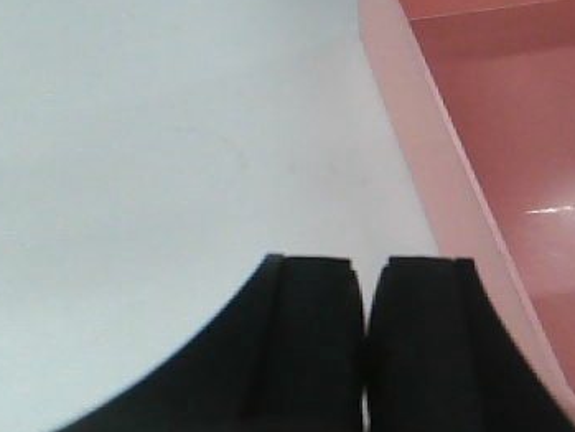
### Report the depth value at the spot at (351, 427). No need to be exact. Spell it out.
eighty millimetres

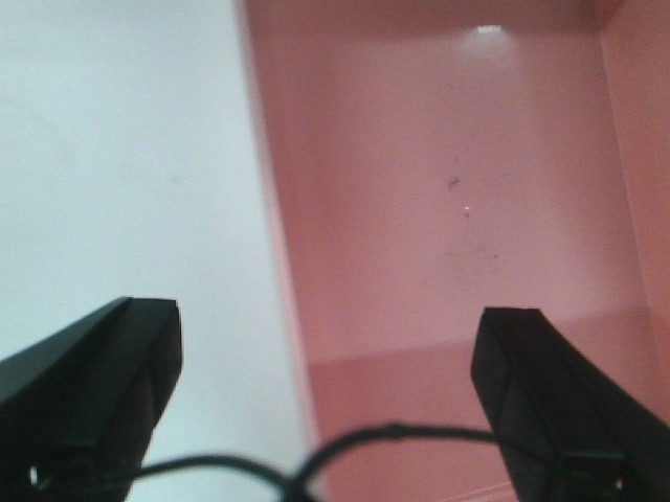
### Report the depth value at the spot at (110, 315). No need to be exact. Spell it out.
one hundred three millimetres

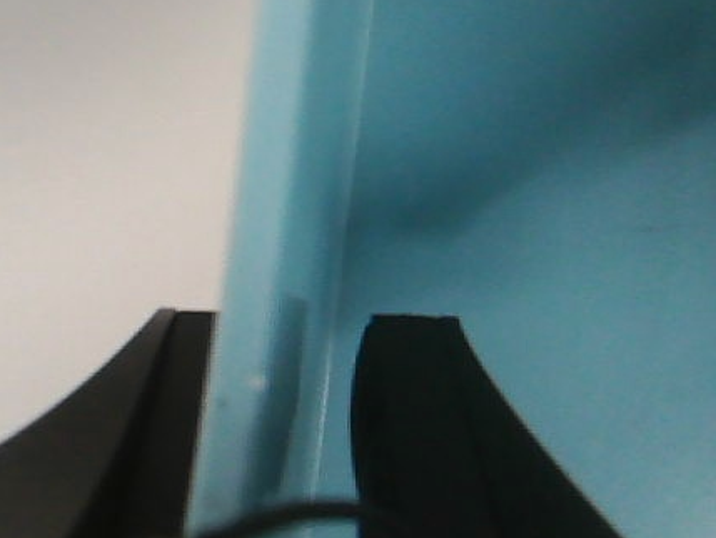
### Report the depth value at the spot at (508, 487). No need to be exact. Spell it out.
eighty-two millimetres

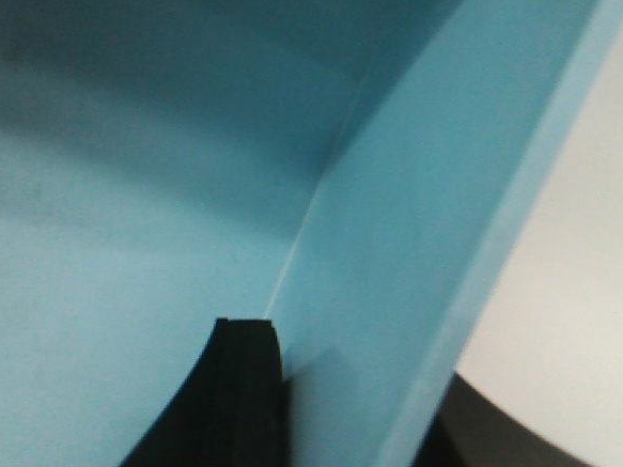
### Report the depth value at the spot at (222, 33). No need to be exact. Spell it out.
one hundred fifty-seven millimetres

